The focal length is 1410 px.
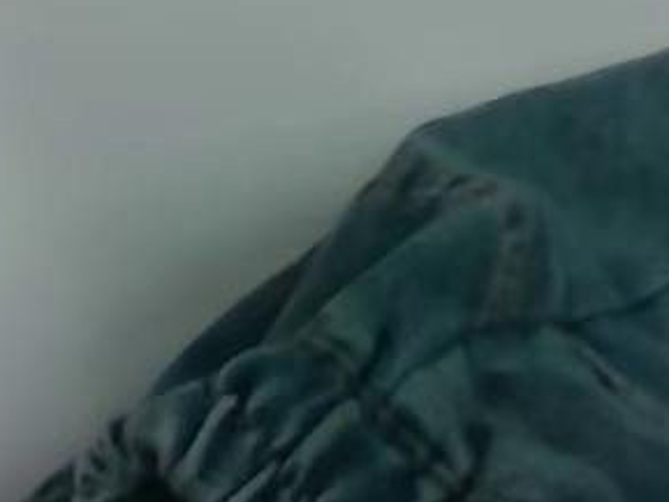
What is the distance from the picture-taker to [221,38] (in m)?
0.344

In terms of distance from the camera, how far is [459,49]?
36.3cm

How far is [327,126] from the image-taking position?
334 millimetres

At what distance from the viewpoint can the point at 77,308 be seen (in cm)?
28.3

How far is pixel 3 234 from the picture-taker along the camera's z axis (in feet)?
0.953

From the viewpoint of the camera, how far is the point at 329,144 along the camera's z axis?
0.330 meters

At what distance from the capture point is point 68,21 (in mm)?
334
